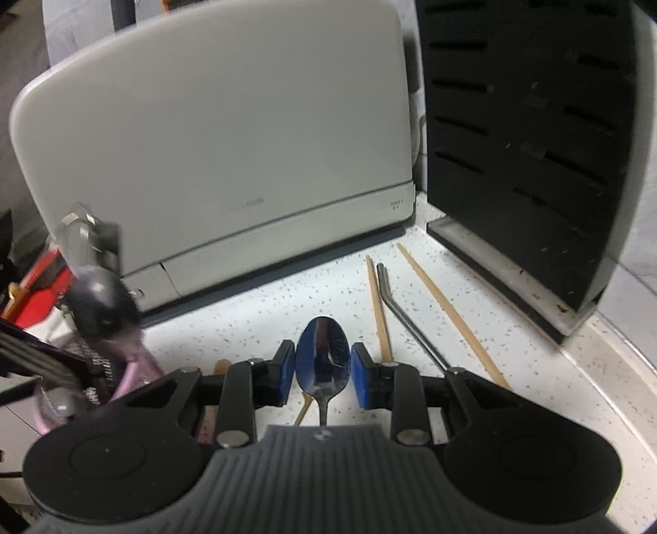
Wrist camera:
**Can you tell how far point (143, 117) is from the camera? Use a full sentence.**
The distance from the camera to point (143, 117) is 18.9 centimeters.

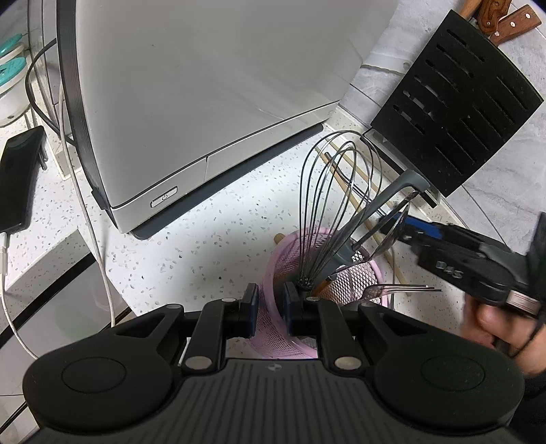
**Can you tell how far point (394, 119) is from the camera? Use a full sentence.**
The distance from the camera to point (394, 119) is 31.2 centimeters.

